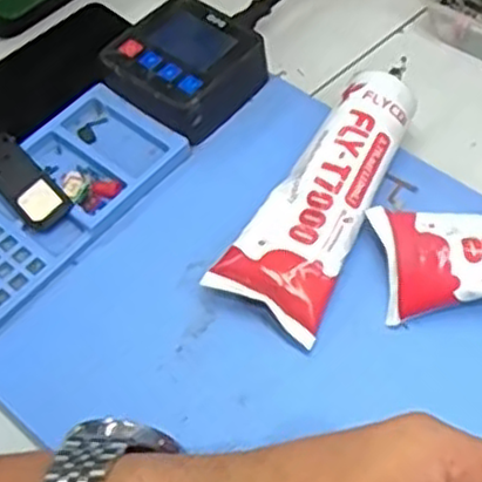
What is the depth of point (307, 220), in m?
0.36
